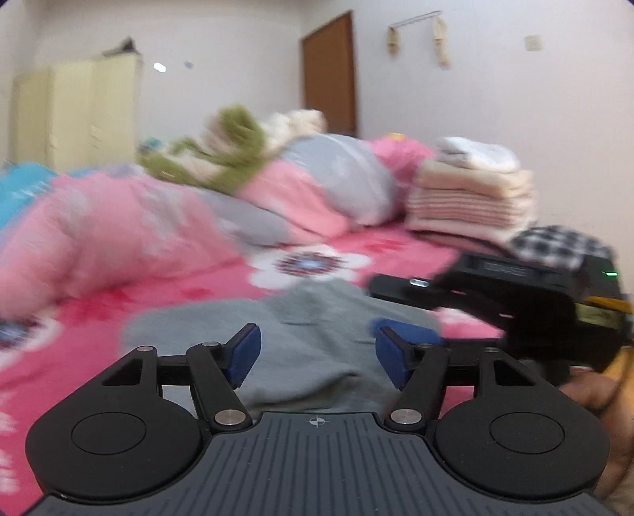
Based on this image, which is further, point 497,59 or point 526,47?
point 497,59

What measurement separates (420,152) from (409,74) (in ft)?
3.960

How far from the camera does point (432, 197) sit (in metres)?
0.666

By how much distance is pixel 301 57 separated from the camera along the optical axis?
2.585 m

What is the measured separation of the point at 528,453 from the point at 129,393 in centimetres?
9.8

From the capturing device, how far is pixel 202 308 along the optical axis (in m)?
0.313

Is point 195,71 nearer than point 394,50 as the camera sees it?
No

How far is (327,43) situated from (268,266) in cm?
255.3

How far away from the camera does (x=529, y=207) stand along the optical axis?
0.580 metres

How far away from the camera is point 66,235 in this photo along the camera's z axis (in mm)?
413

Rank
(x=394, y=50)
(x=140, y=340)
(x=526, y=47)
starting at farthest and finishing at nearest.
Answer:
(x=394, y=50)
(x=526, y=47)
(x=140, y=340)

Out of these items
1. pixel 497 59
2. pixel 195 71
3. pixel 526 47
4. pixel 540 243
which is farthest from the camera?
pixel 195 71

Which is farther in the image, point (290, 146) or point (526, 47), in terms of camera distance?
point (526, 47)

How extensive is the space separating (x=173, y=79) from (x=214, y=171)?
90.30 inches

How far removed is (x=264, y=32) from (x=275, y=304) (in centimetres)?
308.7

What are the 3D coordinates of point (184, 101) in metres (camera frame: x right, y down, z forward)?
(-1.167, -1.379, 2.173)

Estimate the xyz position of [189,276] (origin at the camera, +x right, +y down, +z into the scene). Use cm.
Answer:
(-25.3, 3.6, 55.4)

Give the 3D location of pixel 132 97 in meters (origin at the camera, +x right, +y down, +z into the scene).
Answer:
(-1.357, -1.181, 1.645)

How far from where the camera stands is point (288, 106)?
2.705 meters

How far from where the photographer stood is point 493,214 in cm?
55.1

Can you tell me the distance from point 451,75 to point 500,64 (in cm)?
34.1

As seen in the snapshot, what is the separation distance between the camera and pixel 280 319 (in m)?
0.330

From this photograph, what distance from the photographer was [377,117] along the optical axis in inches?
79.16
